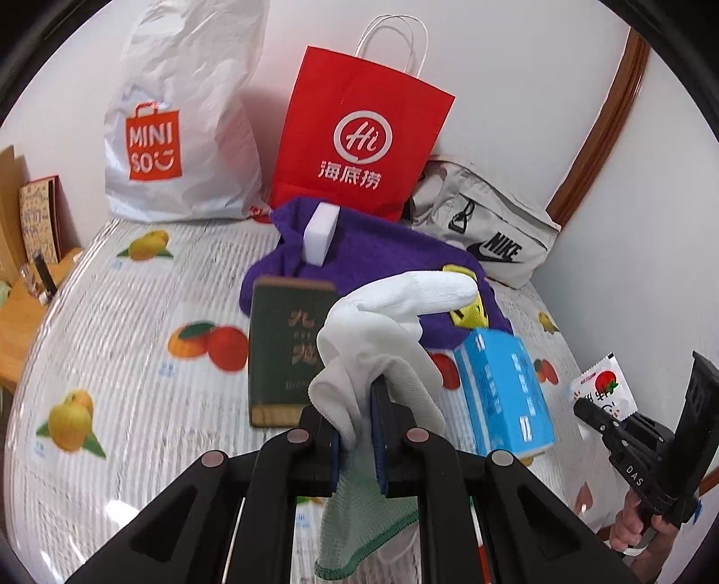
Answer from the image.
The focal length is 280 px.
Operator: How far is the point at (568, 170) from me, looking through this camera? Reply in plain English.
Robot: Maybe 52.8 centimetres.
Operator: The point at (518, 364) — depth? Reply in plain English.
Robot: I'd say 28.3 centimetres.
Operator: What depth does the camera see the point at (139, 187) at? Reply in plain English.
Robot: 25.0 centimetres.
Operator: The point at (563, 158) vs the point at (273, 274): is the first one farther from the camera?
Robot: yes
